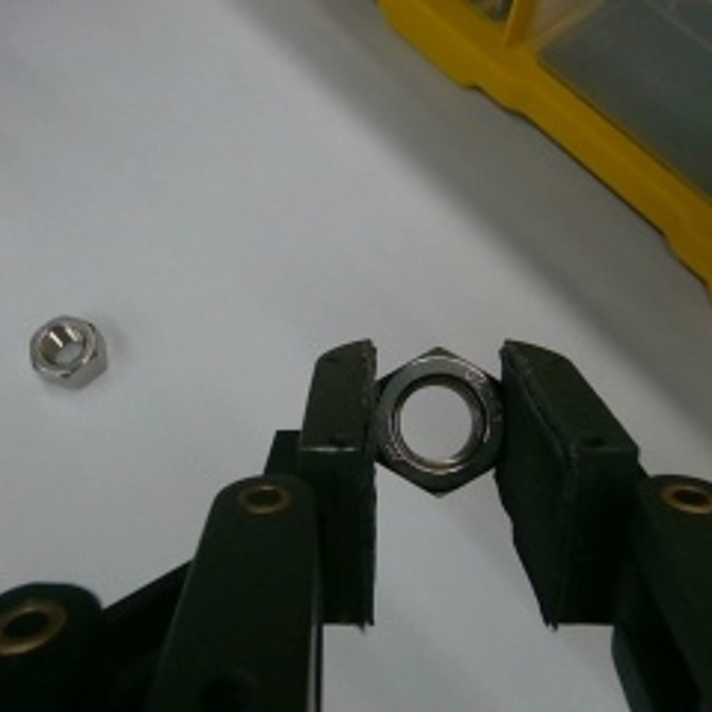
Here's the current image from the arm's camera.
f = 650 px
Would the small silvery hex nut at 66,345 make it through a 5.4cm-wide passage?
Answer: Yes.
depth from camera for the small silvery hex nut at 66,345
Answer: 21.8cm.
